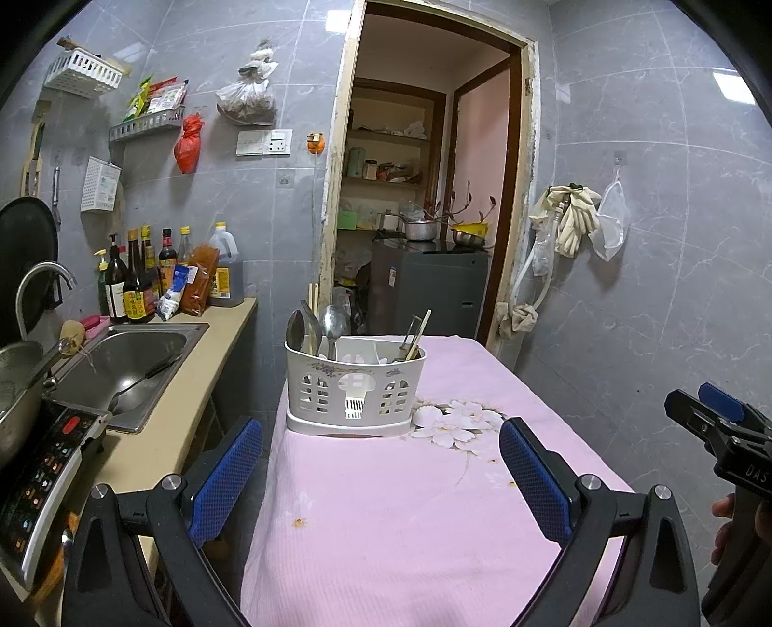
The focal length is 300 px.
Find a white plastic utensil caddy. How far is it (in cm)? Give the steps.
Position in the image: (352, 395)
Edges: (287, 384), (416, 387)
Apparent size = sqrt((416 - 287)^2 + (387 - 384)^2) = 129 px
True size: about 17.4 cm
Depth = focal length * true size / apparent size = 300 * 17.4 / 129 = 40.5 cm
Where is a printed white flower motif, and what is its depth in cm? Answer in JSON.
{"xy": [483, 418], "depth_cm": 47.3}
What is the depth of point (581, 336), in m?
0.86
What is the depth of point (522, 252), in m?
1.03
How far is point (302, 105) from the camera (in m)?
0.68
